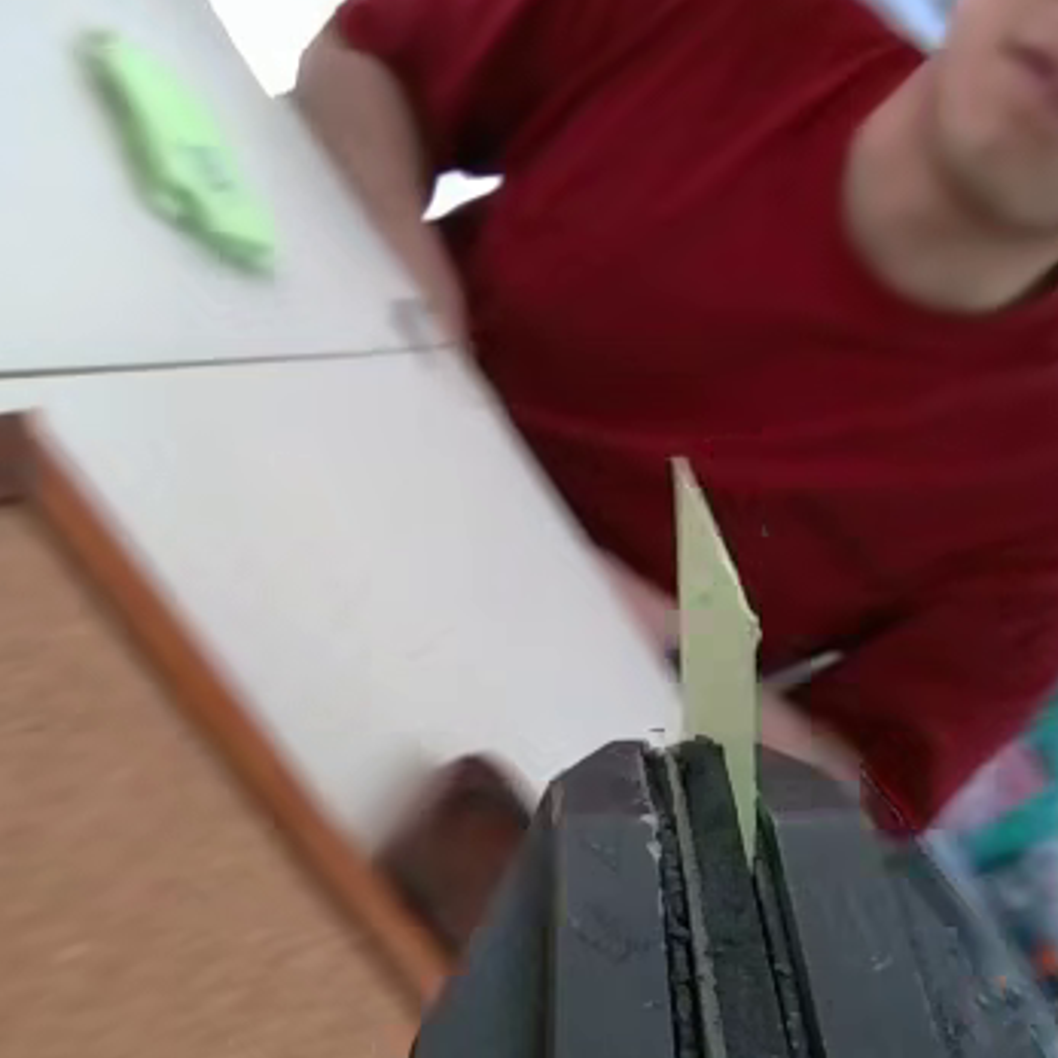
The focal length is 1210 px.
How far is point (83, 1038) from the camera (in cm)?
18.2
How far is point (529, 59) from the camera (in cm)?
70.1
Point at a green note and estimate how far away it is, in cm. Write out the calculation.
Location: (184, 163)
Edges: (108, 34), (241, 267)
Size in pixels = sqrt((241 - 108)**2 + (267 - 34)**2) = 268 px
Actual size ~ 9.9 cm
Depth = focal length * actual size / size in pixels = 1210 * 9.9 / 268 = 44.7 cm
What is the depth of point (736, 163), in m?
0.66
